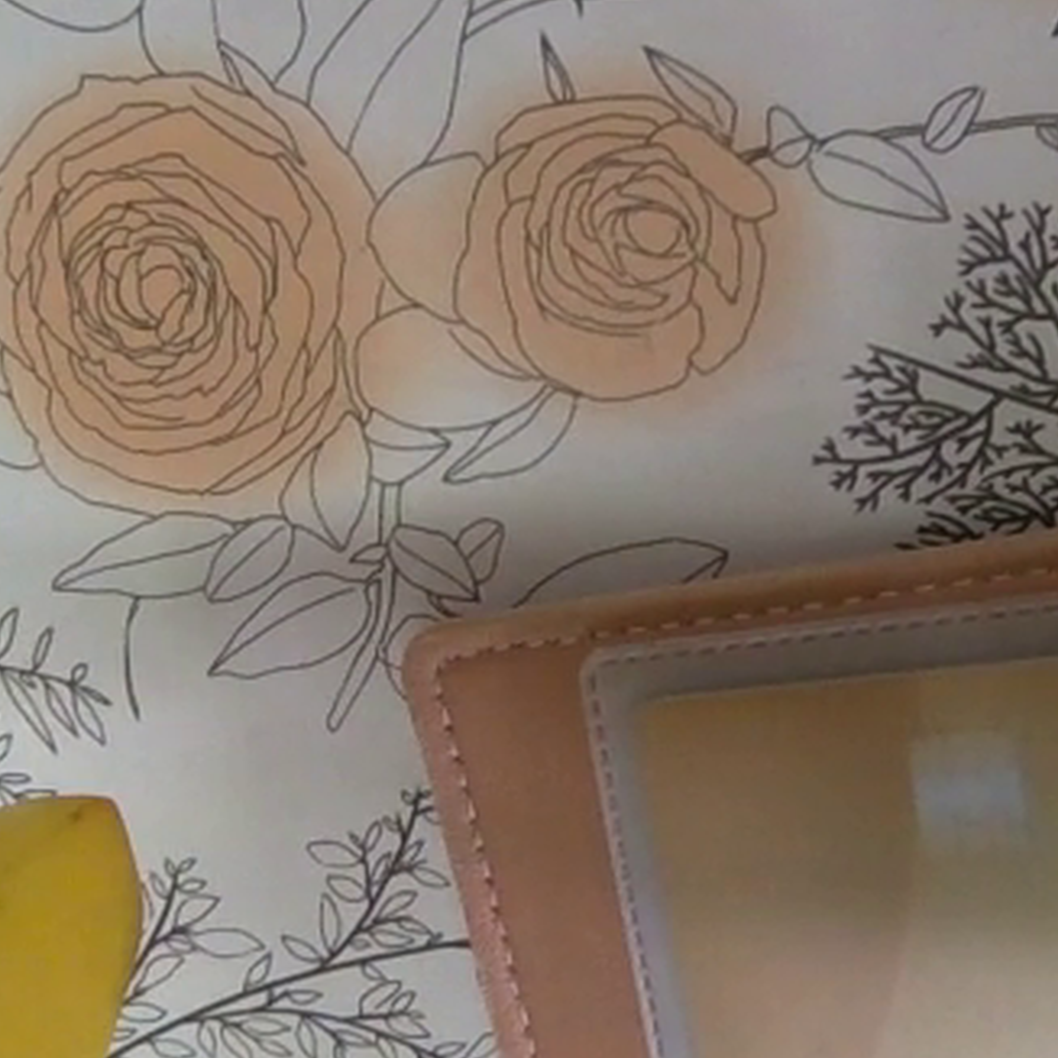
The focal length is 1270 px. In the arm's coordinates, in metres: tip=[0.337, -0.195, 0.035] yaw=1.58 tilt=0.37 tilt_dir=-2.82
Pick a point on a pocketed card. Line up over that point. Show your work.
Pocketed card: at (956, 910)
Going straight down, the gripper lands at: (723, 782)
Gap right in the picture: about 0.020 m
Gap up in the picture: about -0.010 m
Picture right, in the arm's axes = (cos(yaw), sin(yaw)) = (cos(1.58), sin(1.58)) = (-0.009, 1.000)
Picture up, in the arm's axes = (-sin(yaw), cos(yaw)) = (-1.000, -0.009)
Move = gap right * picture right + gap up * picture up = 0.020 * (-0.009, 1.000) + (-0.010) * (-1.000, -0.009) = (0.010, 0.020) m
Goal = tip + move = (0.337, -0.195) + (0.010, 0.020) = (0.347, -0.175) m
Length of the move = sqrt(0.010^2 + 0.020^2) = 0.022 m
Already lined up (within 0.02 m)? 0.022 >= 0.02, so no
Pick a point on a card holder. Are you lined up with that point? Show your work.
Card holder: at (496, 690)
Going straight down, the gripper lands at: (723, 782)
Gap right in the picture: about -0.020 m
Gap up in the picture: about 0.006 m
Picture right, in the arm's axes = (cos(yaw), sin(yaw)) = (cos(1.58), sin(1.58)) = (-0.009, 1.000)
Picture up, in the arm's axes = (-sin(yaw), cos(yaw)) = (-1.000, -0.009)
Move = gap right * picture right + gap up * picture up = -0.020 * (-0.009, 1.000) + 0.006 * (-1.000, -0.009) = (-0.006, -0.020) m
Goal = tip + move = (0.337, -0.195) + (-0.006, -0.020) = (0.331, -0.215) m
Length of the move = sqrt((-0.006)^2 + (-0.020)^2) = 0.021 m
Lined up (within 0.02 m)? 0.021 >= 0.02, so no
